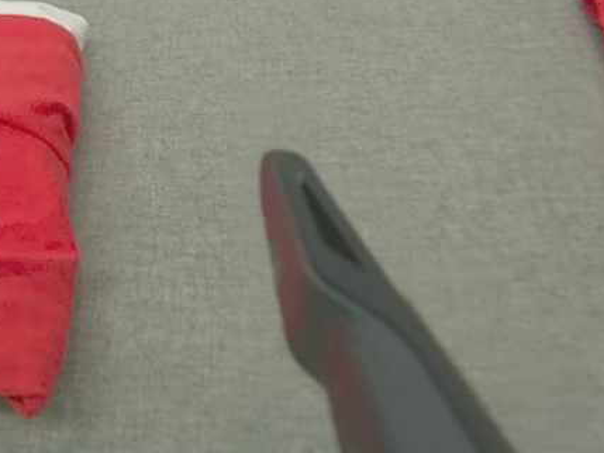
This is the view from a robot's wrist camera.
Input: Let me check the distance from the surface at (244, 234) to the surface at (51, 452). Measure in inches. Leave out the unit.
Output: 3.4
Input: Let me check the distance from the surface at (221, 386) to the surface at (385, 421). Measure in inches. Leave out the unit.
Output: 5.2
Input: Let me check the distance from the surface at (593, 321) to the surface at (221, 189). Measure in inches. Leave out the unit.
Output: 4.4
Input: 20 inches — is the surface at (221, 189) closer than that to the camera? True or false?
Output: True
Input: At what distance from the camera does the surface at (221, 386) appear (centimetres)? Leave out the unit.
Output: 19.9
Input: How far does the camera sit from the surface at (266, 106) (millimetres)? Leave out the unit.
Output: 262
